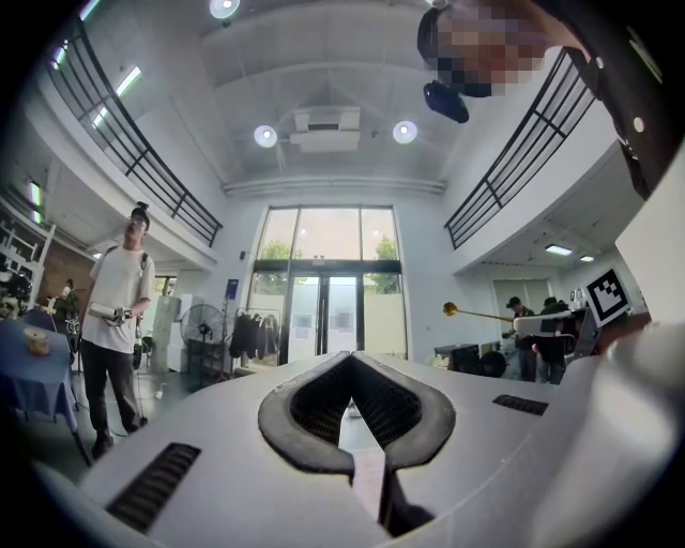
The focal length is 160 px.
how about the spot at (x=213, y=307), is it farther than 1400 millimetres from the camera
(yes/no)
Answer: yes
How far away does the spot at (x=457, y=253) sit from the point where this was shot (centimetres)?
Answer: approximately 315.4 centimetres
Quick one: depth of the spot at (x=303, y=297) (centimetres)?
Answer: approximately 334.5 centimetres
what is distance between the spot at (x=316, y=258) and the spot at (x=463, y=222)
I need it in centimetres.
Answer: approximately 348.5 centimetres
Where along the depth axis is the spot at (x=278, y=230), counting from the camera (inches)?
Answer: approximately 154.9 inches
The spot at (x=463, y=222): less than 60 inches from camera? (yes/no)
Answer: no
